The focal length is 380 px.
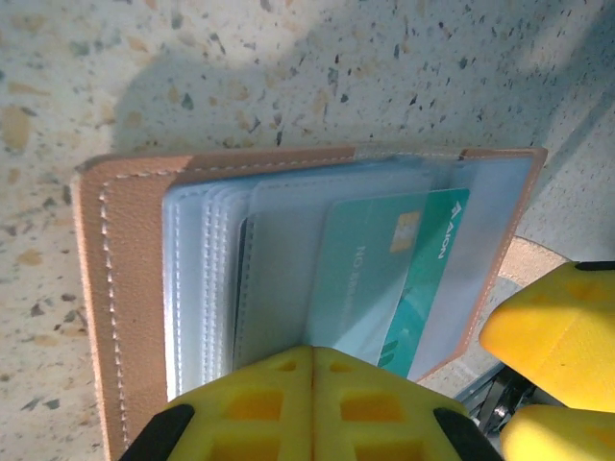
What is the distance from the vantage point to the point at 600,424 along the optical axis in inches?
2.94

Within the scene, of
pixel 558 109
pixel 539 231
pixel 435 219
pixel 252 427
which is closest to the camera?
pixel 252 427

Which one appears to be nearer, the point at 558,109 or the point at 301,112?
the point at 301,112

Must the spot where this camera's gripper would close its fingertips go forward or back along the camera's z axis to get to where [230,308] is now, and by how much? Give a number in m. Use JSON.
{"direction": "back", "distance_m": 0.021}

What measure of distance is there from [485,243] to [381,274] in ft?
0.22

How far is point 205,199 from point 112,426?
0.163ft

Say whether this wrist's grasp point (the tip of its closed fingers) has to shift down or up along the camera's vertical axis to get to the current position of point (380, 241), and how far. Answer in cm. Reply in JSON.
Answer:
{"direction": "up", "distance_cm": 3.1}

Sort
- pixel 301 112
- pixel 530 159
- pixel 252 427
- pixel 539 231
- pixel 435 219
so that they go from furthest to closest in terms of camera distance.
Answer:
pixel 539 231
pixel 530 159
pixel 435 219
pixel 301 112
pixel 252 427

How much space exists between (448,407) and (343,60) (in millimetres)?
71

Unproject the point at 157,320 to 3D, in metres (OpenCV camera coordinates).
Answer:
(-0.028, 0.017, 0.069)

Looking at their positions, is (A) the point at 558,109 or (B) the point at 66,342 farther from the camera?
(A) the point at 558,109

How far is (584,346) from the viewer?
0.11 meters

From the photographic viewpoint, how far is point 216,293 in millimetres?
70

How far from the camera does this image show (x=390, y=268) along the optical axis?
0.322 feet

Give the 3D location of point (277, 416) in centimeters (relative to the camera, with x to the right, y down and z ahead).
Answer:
(-0.6, 3.5, 7.0)

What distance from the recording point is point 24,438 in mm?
69

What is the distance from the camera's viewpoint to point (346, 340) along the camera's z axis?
9.9 centimetres

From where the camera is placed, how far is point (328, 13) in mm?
74

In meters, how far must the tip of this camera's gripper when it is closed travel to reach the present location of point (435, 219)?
0.05

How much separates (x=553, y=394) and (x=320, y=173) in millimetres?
104

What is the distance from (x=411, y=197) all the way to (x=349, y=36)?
0.04m

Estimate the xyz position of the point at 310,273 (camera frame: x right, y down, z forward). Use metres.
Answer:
(0.001, 0.009, 0.081)

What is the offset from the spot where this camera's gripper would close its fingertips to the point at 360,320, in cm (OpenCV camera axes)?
(1.3, -1.0, 0.7)

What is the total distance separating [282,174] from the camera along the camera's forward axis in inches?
2.89

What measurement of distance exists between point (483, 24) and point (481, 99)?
0.02m

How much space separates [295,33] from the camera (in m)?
0.07

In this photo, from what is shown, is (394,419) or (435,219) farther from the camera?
(435,219)
